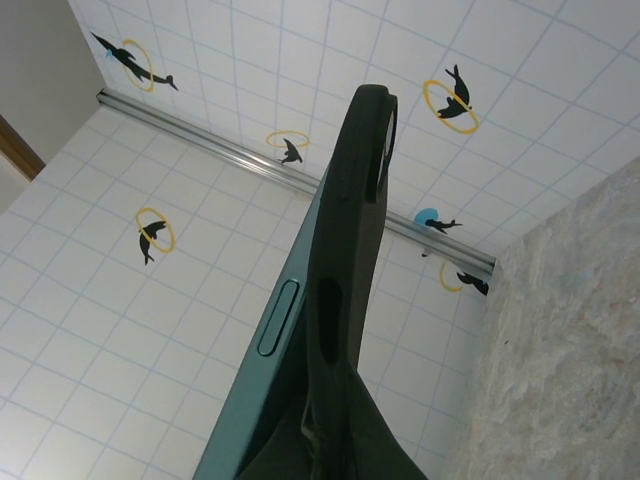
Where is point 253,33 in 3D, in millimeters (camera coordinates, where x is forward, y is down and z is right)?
(601, -320, -109)

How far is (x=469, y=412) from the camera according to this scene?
62.7 cm

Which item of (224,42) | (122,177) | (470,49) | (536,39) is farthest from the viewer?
(122,177)

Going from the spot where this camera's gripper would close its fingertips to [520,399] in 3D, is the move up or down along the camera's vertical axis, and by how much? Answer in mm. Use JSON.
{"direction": "down", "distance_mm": 175}

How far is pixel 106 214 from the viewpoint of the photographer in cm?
79.7

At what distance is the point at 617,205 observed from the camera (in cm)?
49.0

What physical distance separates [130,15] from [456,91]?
56.8 centimetres

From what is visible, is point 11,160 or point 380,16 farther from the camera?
point 11,160

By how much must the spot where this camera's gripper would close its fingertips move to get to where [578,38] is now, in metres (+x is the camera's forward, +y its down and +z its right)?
(0.332, -0.258, 0.279)

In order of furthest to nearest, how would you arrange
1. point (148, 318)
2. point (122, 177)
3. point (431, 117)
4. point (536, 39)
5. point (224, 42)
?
1. point (122, 177)
2. point (148, 318)
3. point (224, 42)
4. point (431, 117)
5. point (536, 39)

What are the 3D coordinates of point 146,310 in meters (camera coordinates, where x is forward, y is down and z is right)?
(0.736, 0.132, -0.335)

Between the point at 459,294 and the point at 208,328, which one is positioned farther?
the point at 459,294

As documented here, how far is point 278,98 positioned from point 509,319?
1.795 ft

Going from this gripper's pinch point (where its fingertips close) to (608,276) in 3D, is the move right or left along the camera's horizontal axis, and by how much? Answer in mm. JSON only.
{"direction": "right", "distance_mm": 328}

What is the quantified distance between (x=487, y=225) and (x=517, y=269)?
4.50 inches

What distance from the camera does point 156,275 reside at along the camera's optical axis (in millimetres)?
765

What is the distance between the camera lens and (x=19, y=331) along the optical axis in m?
0.690

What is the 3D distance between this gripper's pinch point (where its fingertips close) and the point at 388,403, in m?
0.698

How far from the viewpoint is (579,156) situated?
550 mm

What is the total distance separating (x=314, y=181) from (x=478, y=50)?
1.475ft

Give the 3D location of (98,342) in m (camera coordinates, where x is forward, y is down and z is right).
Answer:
(0.701, 0.184, -0.407)

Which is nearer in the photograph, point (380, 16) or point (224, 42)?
point (380, 16)

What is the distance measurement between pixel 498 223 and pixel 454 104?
28.4 centimetres

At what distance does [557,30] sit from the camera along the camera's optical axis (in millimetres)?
429

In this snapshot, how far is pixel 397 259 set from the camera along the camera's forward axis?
84.9cm

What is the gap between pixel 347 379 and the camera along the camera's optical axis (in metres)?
0.080

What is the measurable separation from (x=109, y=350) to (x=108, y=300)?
0.307 feet
